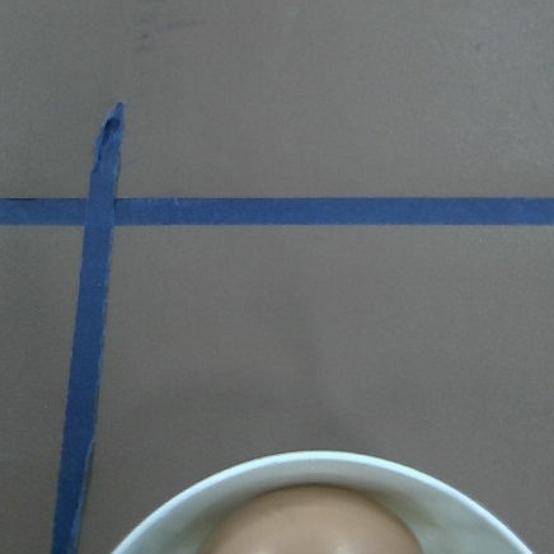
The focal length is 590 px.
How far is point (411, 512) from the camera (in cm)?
16.3
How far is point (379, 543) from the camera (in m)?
0.141
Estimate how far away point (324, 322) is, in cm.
19.3
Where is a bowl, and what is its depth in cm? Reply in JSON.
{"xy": [463, 539], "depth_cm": 16.1}
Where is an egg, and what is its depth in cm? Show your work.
Location: (303, 533)
Edges: (211, 533), (411, 533)
Apparent span = 411 - 211 = 200 px
True span ~ 5.0 cm
Distance = focal length * true span / apparent span = 590 * 5.0 / 200 = 14.8 cm
